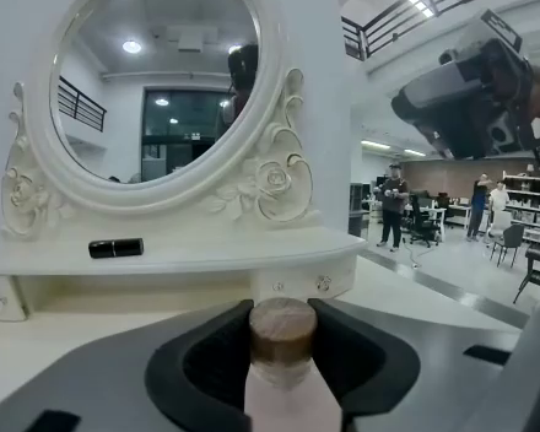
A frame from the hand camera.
> Compare the depth of the small black tube at pixel 115,248 and pixel 178,189; which is closer to the camera?
a) pixel 178,189
b) the small black tube at pixel 115,248
b
> Which is the far one, pixel 293,311 or pixel 155,209?
a) pixel 293,311
b) pixel 155,209
b
> What's the z-distance of the small container at pixel 282,354 from the camera?
a) 7.9 cm
b) 4.1 cm
c) 14.9 cm
a
> closer to camera: pixel 136,295 or pixel 442,262?
a) pixel 442,262
b) pixel 136,295
b
